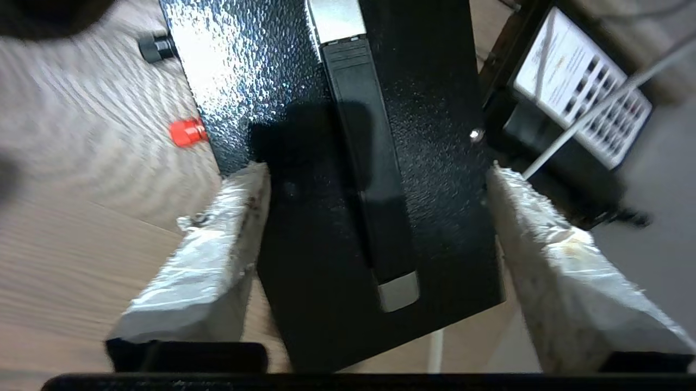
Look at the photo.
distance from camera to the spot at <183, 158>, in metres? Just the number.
0.329
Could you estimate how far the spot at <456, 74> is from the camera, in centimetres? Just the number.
22.5
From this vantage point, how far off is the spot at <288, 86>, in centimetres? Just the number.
19.6
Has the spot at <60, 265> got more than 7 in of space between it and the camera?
Yes
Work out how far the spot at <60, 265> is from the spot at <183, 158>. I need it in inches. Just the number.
5.7
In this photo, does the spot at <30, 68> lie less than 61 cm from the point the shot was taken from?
Yes
